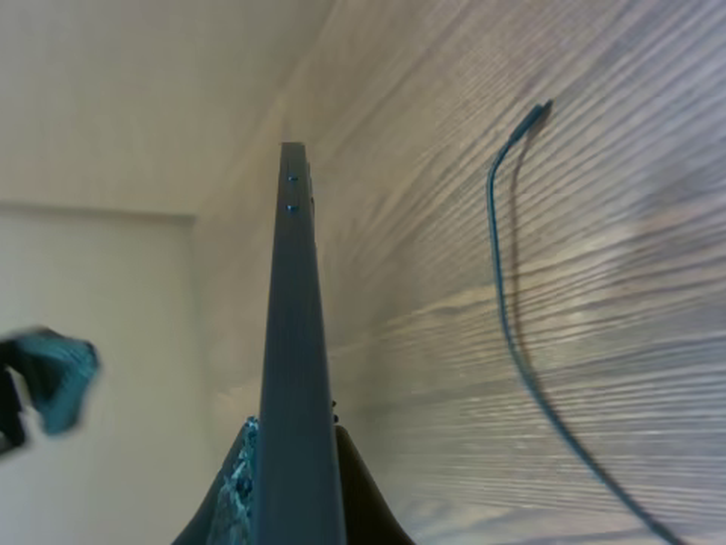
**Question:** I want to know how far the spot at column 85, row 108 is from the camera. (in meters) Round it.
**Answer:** 0.64

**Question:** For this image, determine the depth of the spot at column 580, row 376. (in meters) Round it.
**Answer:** 0.33

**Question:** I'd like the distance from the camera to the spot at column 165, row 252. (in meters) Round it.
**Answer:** 1.02

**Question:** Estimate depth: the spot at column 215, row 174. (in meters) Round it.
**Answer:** 0.86

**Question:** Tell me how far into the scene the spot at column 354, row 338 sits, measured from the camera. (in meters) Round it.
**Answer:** 0.53

